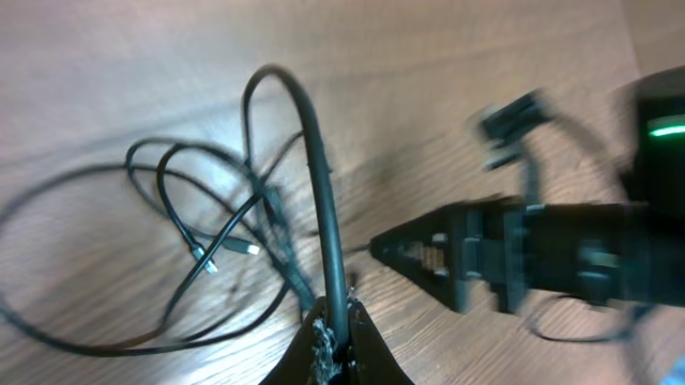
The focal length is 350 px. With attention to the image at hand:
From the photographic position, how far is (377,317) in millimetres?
384

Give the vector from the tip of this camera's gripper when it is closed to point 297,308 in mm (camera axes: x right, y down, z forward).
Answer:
(-46, 81, 252)

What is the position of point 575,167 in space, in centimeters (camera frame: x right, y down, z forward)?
(37.0, -4.1, 55.1)

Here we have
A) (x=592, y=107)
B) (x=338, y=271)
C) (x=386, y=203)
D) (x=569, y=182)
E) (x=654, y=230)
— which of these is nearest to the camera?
(x=338, y=271)

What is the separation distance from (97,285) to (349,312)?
0.285 meters

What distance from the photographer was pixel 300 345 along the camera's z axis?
66mm

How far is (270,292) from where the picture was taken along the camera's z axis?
0.337 meters

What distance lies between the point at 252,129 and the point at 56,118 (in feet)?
0.506

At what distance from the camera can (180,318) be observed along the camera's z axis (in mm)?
303

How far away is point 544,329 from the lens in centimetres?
49.7

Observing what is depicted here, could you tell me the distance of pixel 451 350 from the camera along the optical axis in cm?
42.4

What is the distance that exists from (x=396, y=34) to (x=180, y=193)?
12.01 inches

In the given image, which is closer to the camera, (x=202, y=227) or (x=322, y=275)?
(x=202, y=227)

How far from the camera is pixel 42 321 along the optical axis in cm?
26.3

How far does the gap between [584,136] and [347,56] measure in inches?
17.21

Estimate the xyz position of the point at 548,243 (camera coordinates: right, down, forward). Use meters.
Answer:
(0.123, 0.030, 0.208)

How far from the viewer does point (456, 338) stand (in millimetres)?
429

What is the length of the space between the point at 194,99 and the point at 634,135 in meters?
0.322

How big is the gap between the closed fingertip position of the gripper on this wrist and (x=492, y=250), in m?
0.143

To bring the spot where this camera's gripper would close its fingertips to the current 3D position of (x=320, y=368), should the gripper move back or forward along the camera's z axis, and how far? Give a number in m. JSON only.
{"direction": "back", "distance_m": 0.034}

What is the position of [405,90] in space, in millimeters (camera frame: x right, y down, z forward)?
(74, -124, 420)

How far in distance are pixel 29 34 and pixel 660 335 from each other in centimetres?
97.1

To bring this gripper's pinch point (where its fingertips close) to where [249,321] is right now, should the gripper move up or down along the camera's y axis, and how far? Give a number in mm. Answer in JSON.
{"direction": "down", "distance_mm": 87}

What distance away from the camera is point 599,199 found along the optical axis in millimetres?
574

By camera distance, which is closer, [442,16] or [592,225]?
[592,225]

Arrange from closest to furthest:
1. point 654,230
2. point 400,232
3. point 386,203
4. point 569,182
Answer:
point 654,230 → point 400,232 → point 386,203 → point 569,182

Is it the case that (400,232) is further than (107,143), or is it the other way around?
(107,143)
